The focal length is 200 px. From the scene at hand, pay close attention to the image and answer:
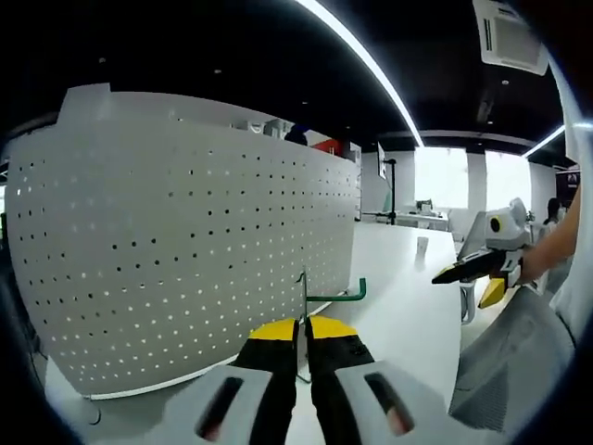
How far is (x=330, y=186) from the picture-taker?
424 mm

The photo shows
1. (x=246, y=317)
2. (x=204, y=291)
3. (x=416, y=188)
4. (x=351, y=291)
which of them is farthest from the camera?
(x=416, y=188)

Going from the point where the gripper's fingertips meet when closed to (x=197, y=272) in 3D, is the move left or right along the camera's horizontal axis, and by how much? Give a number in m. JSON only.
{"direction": "left", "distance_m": 0.129}

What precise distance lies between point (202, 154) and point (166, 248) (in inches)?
4.85

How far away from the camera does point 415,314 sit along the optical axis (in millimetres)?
395

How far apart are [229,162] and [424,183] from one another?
5.610 meters

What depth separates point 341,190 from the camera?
462 millimetres

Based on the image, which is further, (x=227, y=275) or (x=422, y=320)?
(x=422, y=320)

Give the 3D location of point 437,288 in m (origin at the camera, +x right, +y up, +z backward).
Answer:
(0.460, -0.206, -0.507)

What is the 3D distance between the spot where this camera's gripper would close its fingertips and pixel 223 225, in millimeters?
168

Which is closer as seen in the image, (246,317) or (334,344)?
(334,344)

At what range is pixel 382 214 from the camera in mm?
2074

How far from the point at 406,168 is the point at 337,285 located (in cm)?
542.8

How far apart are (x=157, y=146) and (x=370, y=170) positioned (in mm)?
5681

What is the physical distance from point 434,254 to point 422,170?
4.810m

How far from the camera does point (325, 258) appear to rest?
1.458 ft

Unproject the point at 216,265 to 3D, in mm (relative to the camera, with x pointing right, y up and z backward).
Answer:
(-112, -53, -246)

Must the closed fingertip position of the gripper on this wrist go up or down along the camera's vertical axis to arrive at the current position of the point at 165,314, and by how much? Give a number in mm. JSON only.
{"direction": "down", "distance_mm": 63}

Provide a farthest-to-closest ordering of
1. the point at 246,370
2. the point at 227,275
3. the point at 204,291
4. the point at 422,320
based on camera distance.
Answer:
1. the point at 422,320
2. the point at 227,275
3. the point at 204,291
4. the point at 246,370

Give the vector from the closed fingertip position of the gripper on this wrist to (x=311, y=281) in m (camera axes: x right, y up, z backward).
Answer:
(0.030, -0.068, -0.290)

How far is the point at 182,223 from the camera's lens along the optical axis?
0.673 ft

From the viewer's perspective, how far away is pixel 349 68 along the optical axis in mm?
2018

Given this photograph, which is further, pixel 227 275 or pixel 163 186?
pixel 227 275

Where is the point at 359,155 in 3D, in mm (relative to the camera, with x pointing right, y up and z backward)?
(1544, 1836, -4657)

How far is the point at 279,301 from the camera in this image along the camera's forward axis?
1.139ft

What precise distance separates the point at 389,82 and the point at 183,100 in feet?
9.138

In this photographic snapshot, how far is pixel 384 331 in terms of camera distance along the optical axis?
13.92 inches
